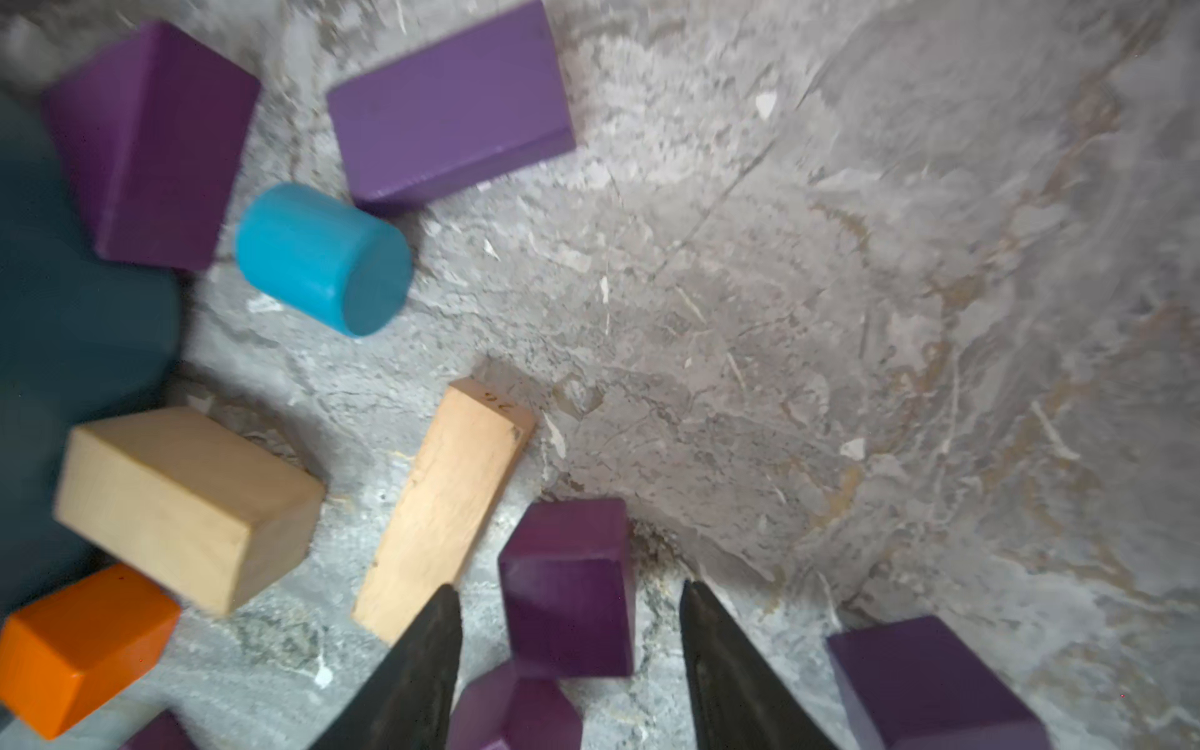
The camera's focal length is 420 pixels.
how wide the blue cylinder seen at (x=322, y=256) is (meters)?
around 0.027 m
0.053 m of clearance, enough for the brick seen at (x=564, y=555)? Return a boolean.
true
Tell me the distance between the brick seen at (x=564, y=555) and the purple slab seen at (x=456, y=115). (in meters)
around 0.103 m
